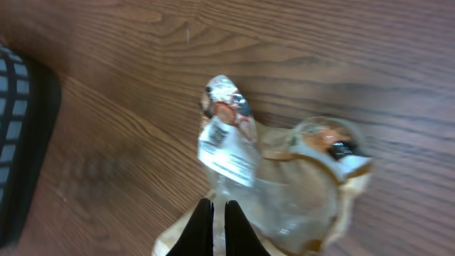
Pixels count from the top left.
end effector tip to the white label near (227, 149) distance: 0.07 m
